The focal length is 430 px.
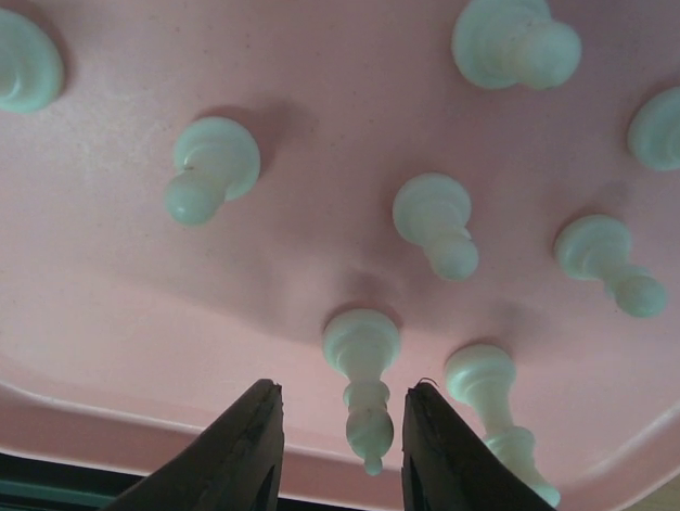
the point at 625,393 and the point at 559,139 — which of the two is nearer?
the point at 559,139

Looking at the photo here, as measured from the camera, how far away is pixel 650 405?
13.0cm

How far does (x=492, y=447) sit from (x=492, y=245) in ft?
0.153

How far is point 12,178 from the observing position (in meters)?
0.083

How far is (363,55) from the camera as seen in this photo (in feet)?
0.240

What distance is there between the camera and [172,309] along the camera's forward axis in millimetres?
103

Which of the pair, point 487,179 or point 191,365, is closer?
point 487,179

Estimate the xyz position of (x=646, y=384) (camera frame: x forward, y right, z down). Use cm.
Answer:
(12.5, 9.2, 3.9)

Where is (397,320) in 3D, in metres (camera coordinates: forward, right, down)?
(0.107, 0.014, 0.016)

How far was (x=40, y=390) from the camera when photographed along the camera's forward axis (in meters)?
0.117

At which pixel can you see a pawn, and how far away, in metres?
(435,224), 0.080 metres

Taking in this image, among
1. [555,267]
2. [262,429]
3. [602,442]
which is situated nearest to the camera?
[262,429]

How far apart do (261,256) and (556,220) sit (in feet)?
0.216

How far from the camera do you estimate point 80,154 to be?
0.080 meters

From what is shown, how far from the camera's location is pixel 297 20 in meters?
0.070

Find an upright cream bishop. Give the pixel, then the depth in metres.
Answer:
[364,392], 0.091 metres

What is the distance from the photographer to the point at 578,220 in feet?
0.303

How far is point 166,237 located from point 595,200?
93 mm

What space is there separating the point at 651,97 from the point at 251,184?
0.254 ft
